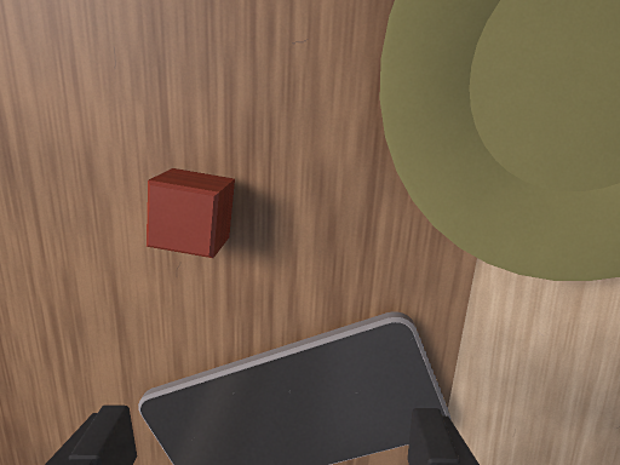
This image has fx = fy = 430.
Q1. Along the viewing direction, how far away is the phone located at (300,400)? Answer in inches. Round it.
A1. 9 inches.

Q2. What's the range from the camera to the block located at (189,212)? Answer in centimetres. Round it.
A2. 17 centimetres.

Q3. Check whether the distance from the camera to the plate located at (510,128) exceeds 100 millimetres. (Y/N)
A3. Y.

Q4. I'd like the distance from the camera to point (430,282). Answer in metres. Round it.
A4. 0.20 metres.

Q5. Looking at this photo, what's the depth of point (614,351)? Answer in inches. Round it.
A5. 8 inches.

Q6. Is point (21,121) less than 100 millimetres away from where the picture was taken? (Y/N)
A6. N.

